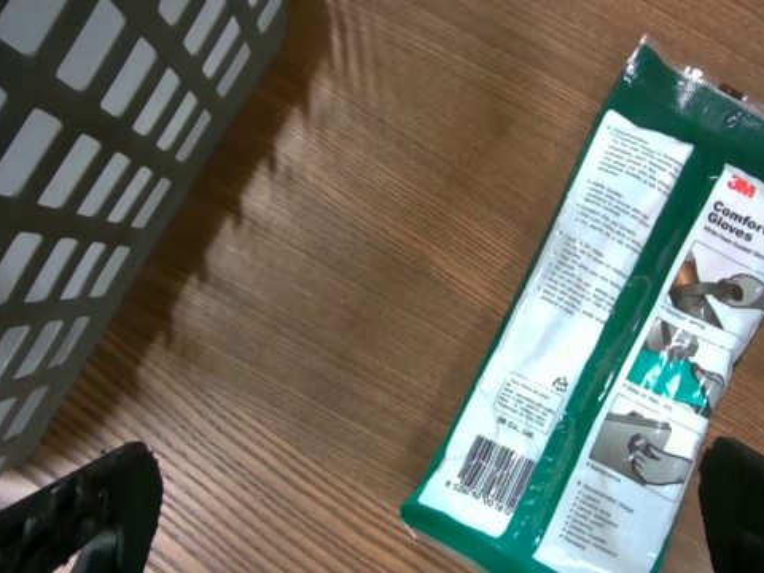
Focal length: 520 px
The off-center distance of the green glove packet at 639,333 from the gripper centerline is 112 mm right.
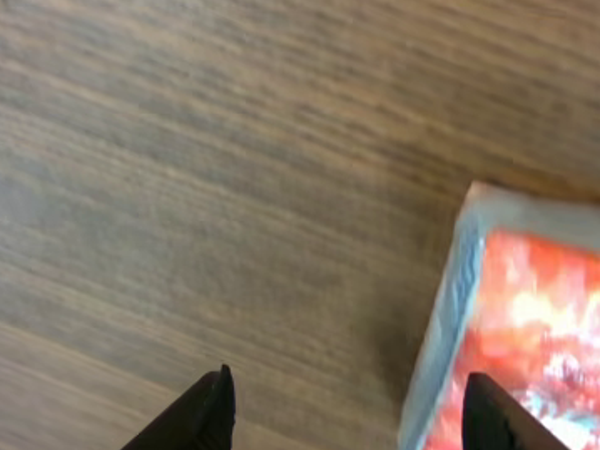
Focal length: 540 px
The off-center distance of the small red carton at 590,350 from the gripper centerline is 45 mm right.
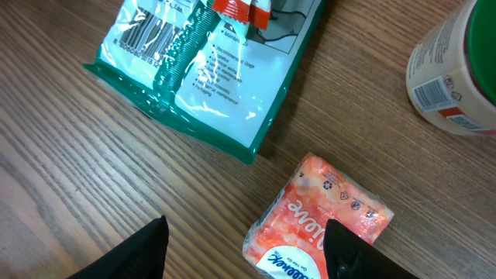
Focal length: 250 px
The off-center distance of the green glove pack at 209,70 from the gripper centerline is 24 mm left.
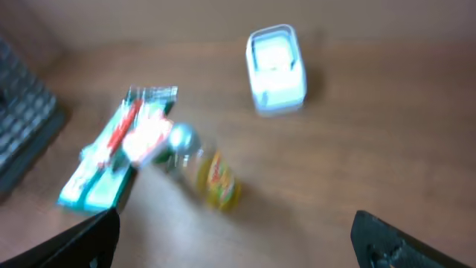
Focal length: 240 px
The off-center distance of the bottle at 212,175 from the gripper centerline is 29 mm left.
